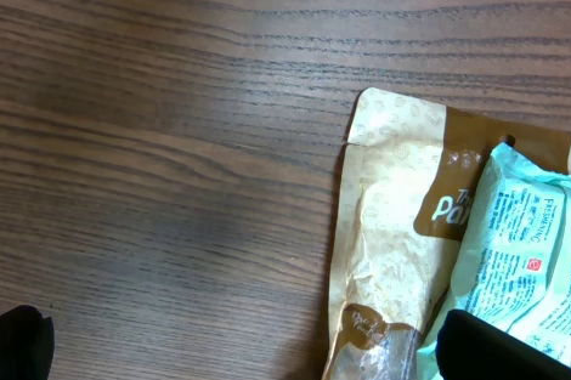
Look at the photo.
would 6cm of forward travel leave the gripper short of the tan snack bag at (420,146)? Yes.
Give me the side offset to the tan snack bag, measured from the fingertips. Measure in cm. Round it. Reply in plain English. Estimate: 9cm right.
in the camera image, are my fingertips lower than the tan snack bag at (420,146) Yes.
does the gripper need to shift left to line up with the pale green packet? No.
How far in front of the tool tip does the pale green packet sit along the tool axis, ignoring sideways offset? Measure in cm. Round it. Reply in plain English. 7cm more.
